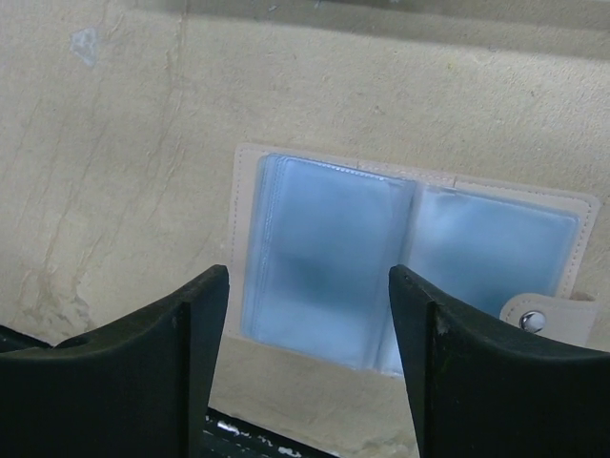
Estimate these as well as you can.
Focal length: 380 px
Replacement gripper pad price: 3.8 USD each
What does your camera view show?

An open, pale-edged holder with bluish plastic sleeves and a snap tab lies on a scuffed beige surface, with two dark gripper fingers in front of it.

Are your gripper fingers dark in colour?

Yes, your gripper fingers are dark.

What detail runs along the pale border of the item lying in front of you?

A line of stitching

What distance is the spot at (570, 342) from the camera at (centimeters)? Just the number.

17.0

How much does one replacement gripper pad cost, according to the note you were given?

One replacement gripper pad costs 3.8 USD.

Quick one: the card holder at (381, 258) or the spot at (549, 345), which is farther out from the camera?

card holder at (381, 258)

